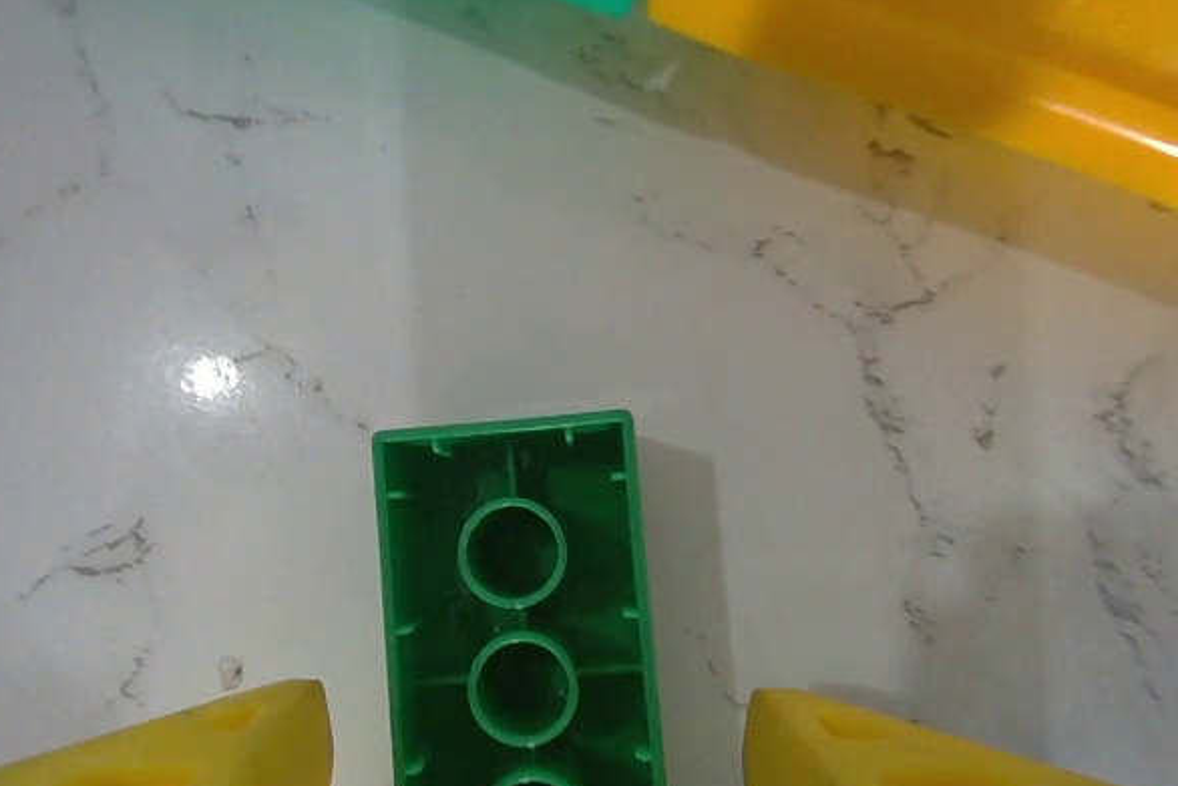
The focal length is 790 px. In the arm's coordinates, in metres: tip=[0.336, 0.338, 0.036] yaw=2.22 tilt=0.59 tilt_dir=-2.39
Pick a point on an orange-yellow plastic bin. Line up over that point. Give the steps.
Orange-yellow plastic bin: at (937, 33)
Spot straight below the gripper: (539, 726)
Offset right in the image: about 0.044 m
Offset up in the image: about 0.076 m
Image right, in the arm's axes = (cos(yaw), sin(yaw)) = (cos(2.22), sin(2.22)) = (-0.605, 0.797)
Image up, in the arm's axes = (-sin(yaw), cos(yaw)) = (-0.797, -0.605)
Move = offset right * image right + offset up * image up = 0.044 * (-0.605, 0.797) + 0.076 * (-0.797, -0.605) = (-0.087, -0.011) m
New position = tip + move = (0.336, 0.338) + (-0.087, -0.011) = (0.249, 0.327) m
Distance to move = sqrt((-0.087)^2 + (-0.011)^2) = 0.088 m
Lined up before the move (within 0.02 m)? 0.088 >= 0.02, so no
